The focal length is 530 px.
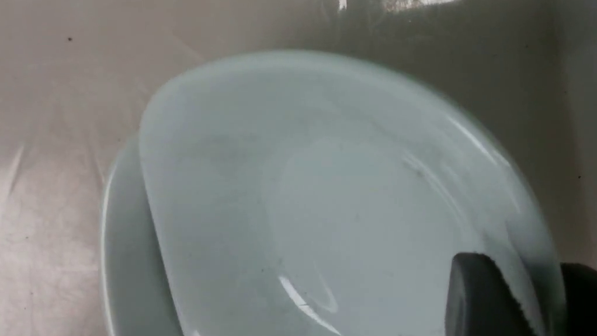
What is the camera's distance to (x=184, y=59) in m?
0.19

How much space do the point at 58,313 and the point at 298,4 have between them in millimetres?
142

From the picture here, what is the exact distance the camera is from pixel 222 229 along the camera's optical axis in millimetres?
177

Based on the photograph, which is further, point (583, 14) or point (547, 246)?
point (583, 14)

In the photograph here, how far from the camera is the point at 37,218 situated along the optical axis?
194 mm

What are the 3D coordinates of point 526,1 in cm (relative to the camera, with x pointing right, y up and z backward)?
(8.2, 6.0, -18.6)

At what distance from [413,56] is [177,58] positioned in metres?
0.09

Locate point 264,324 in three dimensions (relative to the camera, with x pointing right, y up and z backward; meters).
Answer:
(-0.011, -0.053, -0.180)

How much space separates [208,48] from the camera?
0.616 feet

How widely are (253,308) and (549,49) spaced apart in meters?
0.14

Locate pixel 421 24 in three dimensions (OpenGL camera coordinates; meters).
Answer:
(0.044, 0.052, -0.188)

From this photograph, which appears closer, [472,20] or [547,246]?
[547,246]

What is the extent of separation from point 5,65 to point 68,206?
0.174 ft

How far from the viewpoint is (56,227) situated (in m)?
0.20

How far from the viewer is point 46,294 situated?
0.650ft

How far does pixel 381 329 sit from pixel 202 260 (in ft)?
0.21

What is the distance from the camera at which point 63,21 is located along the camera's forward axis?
7.33 inches

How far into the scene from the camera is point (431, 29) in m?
0.19

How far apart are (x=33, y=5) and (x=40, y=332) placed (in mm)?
117

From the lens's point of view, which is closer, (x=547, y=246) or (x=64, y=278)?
(x=547, y=246)

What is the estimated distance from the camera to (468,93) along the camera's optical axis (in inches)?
7.54
